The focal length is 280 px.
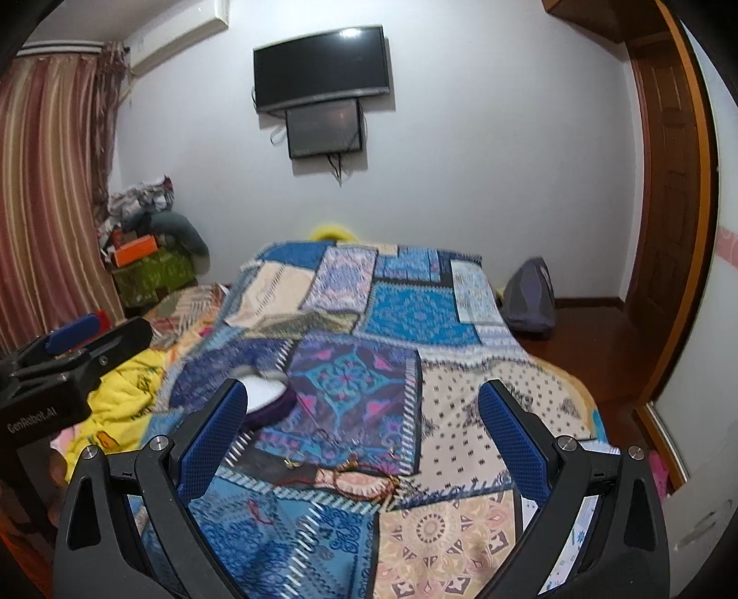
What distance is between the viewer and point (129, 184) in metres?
1.520

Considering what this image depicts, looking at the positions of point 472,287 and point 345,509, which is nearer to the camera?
point 345,509

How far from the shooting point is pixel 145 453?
5.8cm

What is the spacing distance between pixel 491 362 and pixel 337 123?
134.0cm

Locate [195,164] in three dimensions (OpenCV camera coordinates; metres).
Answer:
(-1.059, -0.908, 1.452)

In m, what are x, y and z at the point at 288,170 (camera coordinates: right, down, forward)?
(-0.402, -0.758, 1.443)

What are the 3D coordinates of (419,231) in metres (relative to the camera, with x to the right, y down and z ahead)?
(0.330, -0.405, 1.526)

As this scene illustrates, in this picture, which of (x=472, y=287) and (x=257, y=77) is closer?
(x=472, y=287)

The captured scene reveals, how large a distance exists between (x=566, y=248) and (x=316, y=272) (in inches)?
61.24

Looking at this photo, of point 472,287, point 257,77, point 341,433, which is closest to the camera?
point 341,433

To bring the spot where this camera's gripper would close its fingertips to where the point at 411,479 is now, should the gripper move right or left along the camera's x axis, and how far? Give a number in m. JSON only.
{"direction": "right", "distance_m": 0.053}

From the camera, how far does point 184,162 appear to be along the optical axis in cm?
144.5

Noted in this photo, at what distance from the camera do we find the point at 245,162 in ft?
4.713

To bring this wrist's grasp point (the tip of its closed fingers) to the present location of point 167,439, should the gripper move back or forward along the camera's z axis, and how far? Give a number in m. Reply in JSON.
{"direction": "back", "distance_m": 0.063}

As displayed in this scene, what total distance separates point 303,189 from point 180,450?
63.15 inches

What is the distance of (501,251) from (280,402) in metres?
1.549

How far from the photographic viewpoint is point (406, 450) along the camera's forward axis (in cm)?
30.6

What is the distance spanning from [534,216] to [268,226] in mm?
1584

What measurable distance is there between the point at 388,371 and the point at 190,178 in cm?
183.9

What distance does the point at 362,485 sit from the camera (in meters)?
0.264

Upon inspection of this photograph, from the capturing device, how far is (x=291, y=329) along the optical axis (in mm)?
528

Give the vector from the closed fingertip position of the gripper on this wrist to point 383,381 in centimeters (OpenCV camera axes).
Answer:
(3.2, 6.9, 25.5)

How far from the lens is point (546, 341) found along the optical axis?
4.295 feet

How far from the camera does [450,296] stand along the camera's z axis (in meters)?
0.736

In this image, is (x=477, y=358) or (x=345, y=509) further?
(x=477, y=358)

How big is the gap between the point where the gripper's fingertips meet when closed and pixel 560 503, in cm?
9.9

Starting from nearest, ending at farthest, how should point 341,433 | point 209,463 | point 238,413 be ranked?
point 209,463, point 238,413, point 341,433
